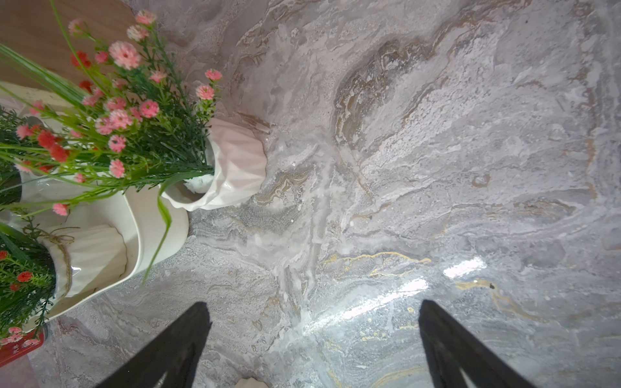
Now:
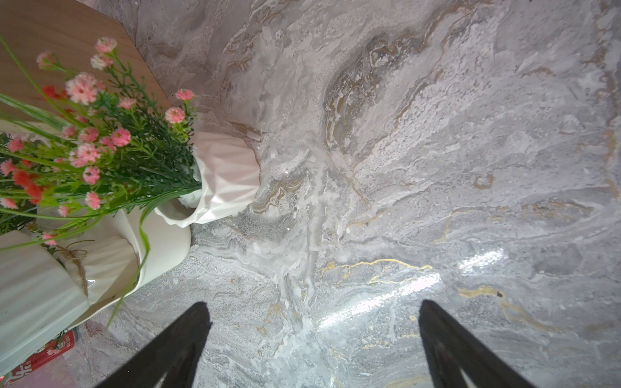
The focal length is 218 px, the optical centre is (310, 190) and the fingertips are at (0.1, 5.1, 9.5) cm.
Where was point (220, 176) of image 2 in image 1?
[232, 161]
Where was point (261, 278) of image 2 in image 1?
[261, 270]
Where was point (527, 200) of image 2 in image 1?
[519, 199]
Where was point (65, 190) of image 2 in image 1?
[86, 157]
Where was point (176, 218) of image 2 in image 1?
[182, 201]
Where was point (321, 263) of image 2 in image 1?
[323, 255]
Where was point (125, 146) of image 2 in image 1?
[151, 118]
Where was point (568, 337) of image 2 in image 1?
[551, 326]
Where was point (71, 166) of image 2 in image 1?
[97, 133]
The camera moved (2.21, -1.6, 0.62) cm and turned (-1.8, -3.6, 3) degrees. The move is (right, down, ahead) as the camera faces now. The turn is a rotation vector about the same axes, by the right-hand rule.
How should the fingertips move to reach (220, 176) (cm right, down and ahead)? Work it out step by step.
Match in image 1: (232, 161)
Lens distortion: small
Corrected for the turn = (232, 161) rotated by (1.8, 3.6, -3) degrees = (245, 158)
Shift in x = 245 - 220 = 25 px
Pixels from centre = 245 - 310 = -65 px
Depth = (focal length · move right - pixels from centre · move ahead) / shift = (218 · 2.21 - (-65) · 0.62) / 25 = (481.78 - (-40.3)) / 25 = 522.08 / 25 = 20.9 cm
Right of the camera = (x - centre x) · depth / focal length = (220 - 310) · 20.9 / 218 = -8.6 cm
Down from the camera = (y - centre y) · depth / focal length = (176 - 190) · 20.9 / 218 = -1.3 cm
From the fingertips = (right, down, depth) - fingertips = (-8.6, -1.3, 20.9) - (0.1, 5.1, 9.5) = (-8.7, -6.4, 11.4) cm
Between the fingers? no
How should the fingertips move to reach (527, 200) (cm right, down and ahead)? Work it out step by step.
Match in image 1: (519, 199)
Lens distortion: small
Corrected for the turn = (519, 199) rotated by (1.8, 3.6, -3) degrees = (547, 180)
Shift in x = 547 - 527 = 20 px
Pixels from centre = 547 - 310 = 237 px
Depth = (focal length · move right - pixels from centre · move ahead) / shift = (218 · 2.21 - 237 · 0.62) / 20 = (481.78 - 146.94) / 20 = 334.84 / 20 = 16.7 cm
Right of the camera = (x - centre x) · depth / focal length = (527 - 310) · 16.7 / 218 = 16.6 cm
Down from the camera = (y - centre y) · depth / focal length = (200 - 190) · 16.7 / 218 = 0.8 cm
From the fingertips = (right, down, depth) - fingertips = (16.6, 0.8, 16.7) - (0.1, 5.1, 9.5) = (16.5, -4.3, 7.2) cm
Between the fingers? no
